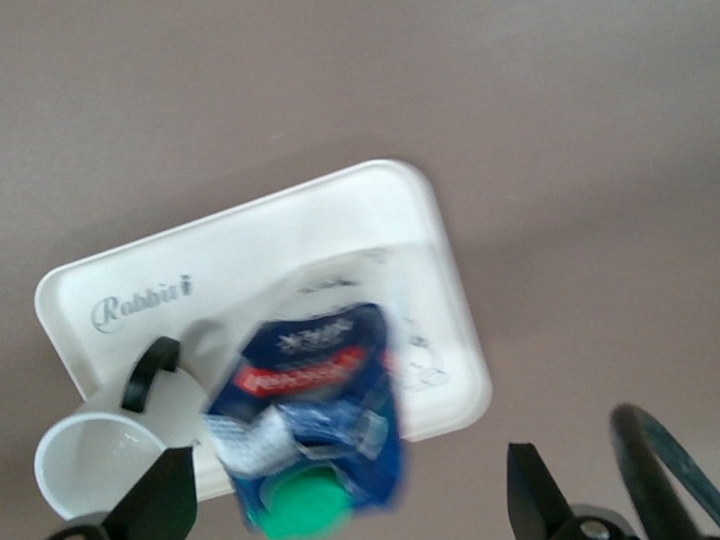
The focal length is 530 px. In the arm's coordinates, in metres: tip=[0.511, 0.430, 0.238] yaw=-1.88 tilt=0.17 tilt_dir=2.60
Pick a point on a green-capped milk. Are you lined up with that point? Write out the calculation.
Green-capped milk: pixel (309, 409)
Where the gripper would land: (379, 255)
Gap right in the image: about -0.022 m
Gap up in the image: about -0.014 m
Image right, in the arm's axes = (cos(yaw), sin(yaw)) = (cos(-1.88), sin(-1.88)) = (-0.304, -0.953)
Image up, in the arm's axes = (-sin(yaw), cos(yaw)) = (0.953, -0.304)
Move = gap right * image right + gap up * image up = -0.022 * (-0.304, -0.953) + (-0.014) * (0.953, -0.304) = (-0.007, 0.025) m
Target = tip + move = (0.511, 0.430) + (-0.007, 0.025) = (0.504, 0.455) m
Distance to move = sqrt((-0.007)^2 + 0.025^2) = 0.026 m
Lined up (within 0.02 m)? 0.026 >= 0.02, so no
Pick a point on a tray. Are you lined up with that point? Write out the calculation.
Tray: pixel (357, 237)
Where the gripper would land: (379, 255)
Gap right in the image: about -0.016 m
Gap up in the image: about 0.014 m
Image right, in the arm's axes = (cos(yaw), sin(yaw)) = (cos(-1.88), sin(-1.88)) = (-0.304, -0.953)
Image up, in the arm's axes = (-sin(yaw), cos(yaw)) = (0.953, -0.304)
Move = gap right * image right + gap up * image up = -0.016 * (-0.304, -0.953) + 0.014 * (0.953, -0.304) = (0.018, 0.011) m
Target = tip + move = (0.511, 0.430) + (0.018, 0.011) = (0.529, 0.441) m
Distance to move = sqrt(0.018^2 + 0.011^2) = 0.021 m
Lined up (within 0.02 m)? 0.021 >= 0.02, so no
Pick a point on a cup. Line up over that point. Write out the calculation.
Cup: pixel (88, 464)
Where the gripper would land: (379, 255)
Gap right in the image: about -0.207 m
Gap up in the image: about -0.138 m
Image right, in the arm's axes = (cos(yaw), sin(yaw)) = (cos(-1.88), sin(-1.88)) = (-0.304, -0.953)
Image up, in the arm's axes = (-sin(yaw), cos(yaw)) = (0.953, -0.304)
Move = gap right * image right + gap up * image up = -0.207 * (-0.304, -0.953) + (-0.138) * (0.953, -0.304) = (-0.069, 0.239) m
Target = tip + move = (0.511, 0.430) + (-0.069, 0.239) = (0.442, 0.669) m
Distance to move = sqrt((-0.069)^2 + 0.239^2) = 0.249 m
Lined up to begin with (within 0.02 m)? 0.249 >= 0.02, so no
